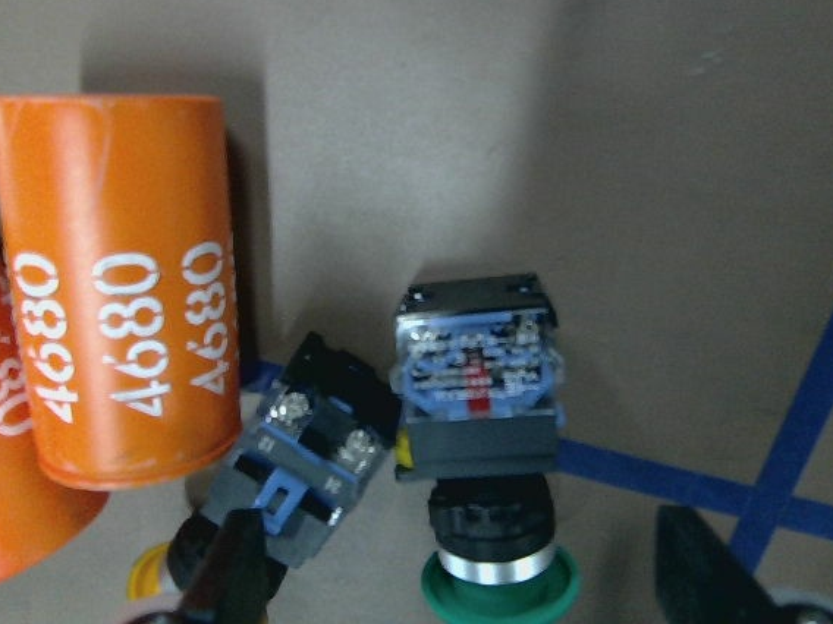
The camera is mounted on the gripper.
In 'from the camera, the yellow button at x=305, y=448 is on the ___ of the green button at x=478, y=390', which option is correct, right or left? Left
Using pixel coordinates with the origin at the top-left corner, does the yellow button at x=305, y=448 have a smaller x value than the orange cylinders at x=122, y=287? No
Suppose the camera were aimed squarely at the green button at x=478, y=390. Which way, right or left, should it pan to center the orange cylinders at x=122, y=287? Left
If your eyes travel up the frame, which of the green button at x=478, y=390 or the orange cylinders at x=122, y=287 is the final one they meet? The orange cylinders
